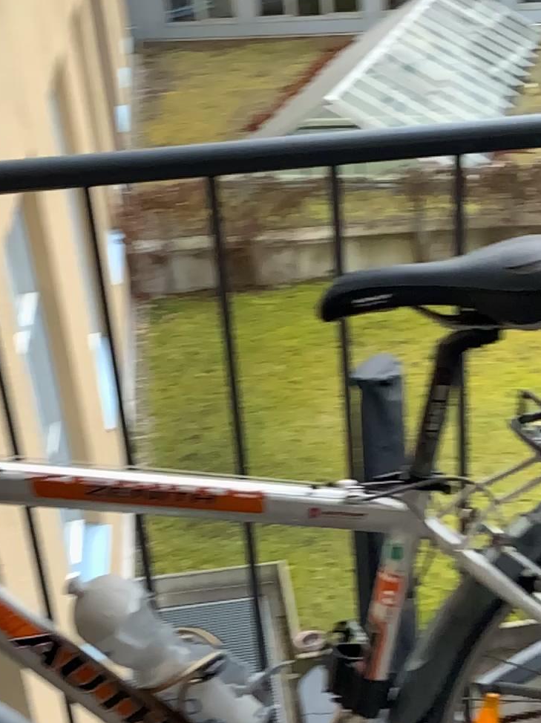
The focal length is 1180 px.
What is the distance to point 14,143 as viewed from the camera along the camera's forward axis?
4826 millimetres

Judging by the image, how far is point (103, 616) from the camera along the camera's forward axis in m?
1.14

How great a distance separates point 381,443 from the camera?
1.24 meters

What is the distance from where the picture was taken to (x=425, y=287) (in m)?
1.11

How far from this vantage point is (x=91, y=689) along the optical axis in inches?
45.9

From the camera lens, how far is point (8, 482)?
106 cm

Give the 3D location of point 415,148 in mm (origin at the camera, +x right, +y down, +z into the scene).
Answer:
(145, -213, 1191)

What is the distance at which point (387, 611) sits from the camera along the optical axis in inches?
48.4

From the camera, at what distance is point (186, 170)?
1243 millimetres

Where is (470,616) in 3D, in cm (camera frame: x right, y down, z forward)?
(21, 27, 122)

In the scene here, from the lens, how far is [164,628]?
3.81 feet
